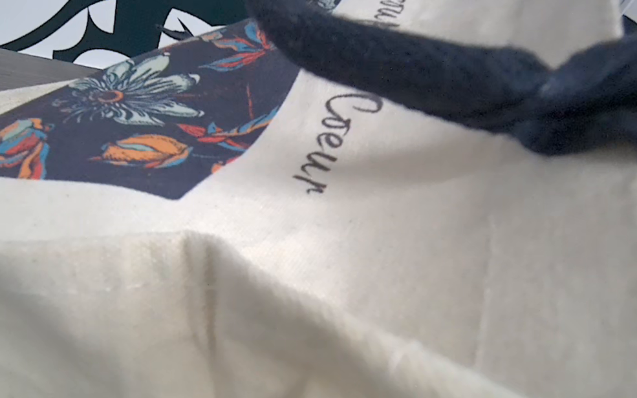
From where the camera sits, does the surface at (474, 108) lie nearer than the surface at (135, 150)? (Y/N) -> Y
What depth does the camera see the surface at (61, 205) at? -> 10.6 centimeters
What's the z-distance of the surface at (98, 123) from the camera? -> 15.6 centimeters
Depth comparison between the surface at (297, 325) and the surface at (359, 168): which is farther? -> the surface at (359, 168)
What distance is the surface at (363, 262) from the camera at? -> 8.9 centimeters
